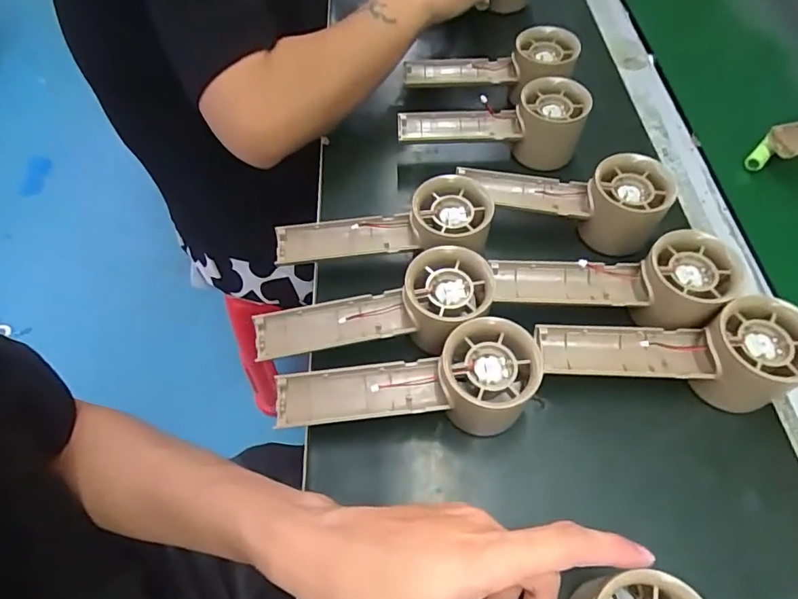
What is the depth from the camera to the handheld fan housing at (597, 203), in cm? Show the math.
Edges: (456, 169), (675, 199)
Real size parallel to the image plane ~ 17.1 cm
Size in the image = sqrt((675 - 456)**2 + (199 - 169)**2) = 221 px
Focal length ~ 500 px
Distance = focal length * real size / size in the image = 500 * 17.1 / 221 = 38.7 cm
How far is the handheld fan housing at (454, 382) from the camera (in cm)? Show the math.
Edges: (276, 380), (543, 378)
Real size parallel to the image plane ~ 16.6 cm
Size in the image = sqrt((543 - 276)**2 + (380 - 378)**2) = 267 px
Distance = focal length * real size / size in the image = 500 * 16.6 / 267 = 31.1 cm
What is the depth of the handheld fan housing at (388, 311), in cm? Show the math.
Edges: (258, 359), (492, 267)
Real size parallel to the image plane ~ 16.8 cm
Size in the image = sqrt((492 - 258)**2 + (359 - 267)**2) = 251 px
Distance = focal length * real size / size in the image = 500 * 16.8 / 251 = 33.5 cm
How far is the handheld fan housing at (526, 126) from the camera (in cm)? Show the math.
Edges: (398, 113), (575, 149)
Real size parallel to the image plane ~ 15.5 cm
Size in the image = sqrt((575 - 398)**2 + (149 - 113)**2) = 181 px
Distance = focal length * real size / size in the image = 500 * 15.5 / 181 = 42.8 cm
